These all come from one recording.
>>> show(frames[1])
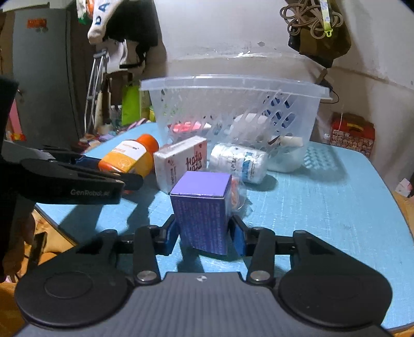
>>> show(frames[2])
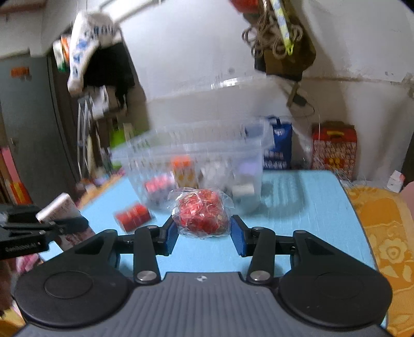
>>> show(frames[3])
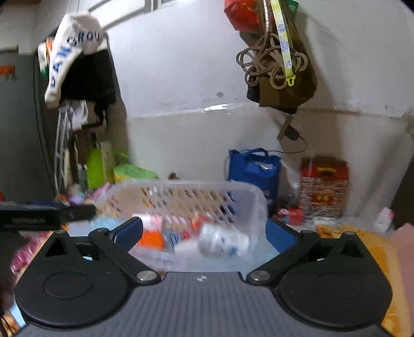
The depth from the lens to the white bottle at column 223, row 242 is two hundred forty-one millimetres.
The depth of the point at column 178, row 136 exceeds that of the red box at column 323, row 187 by two hundred twenty-six millimetres.
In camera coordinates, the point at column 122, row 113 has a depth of one thousand one hundred thirty-nine millimetres.
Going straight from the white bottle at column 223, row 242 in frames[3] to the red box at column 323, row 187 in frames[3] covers eight hundred thirty-one millimetres.
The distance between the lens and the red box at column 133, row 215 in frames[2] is three hundred twenty-one millimetres.
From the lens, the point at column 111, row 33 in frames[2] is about nine hundred ninety-seven millimetres away.
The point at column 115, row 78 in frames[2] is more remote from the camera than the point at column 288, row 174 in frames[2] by six hundred twenty-two millimetres.
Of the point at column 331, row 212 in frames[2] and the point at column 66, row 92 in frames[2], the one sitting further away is the point at column 66, row 92 in frames[2].
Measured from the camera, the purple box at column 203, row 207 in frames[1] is one hundred nineteen millimetres away.
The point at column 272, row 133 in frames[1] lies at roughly two hundred forty-two millimetres from the camera.
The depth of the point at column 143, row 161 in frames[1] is two hundred eighteen millimetres.
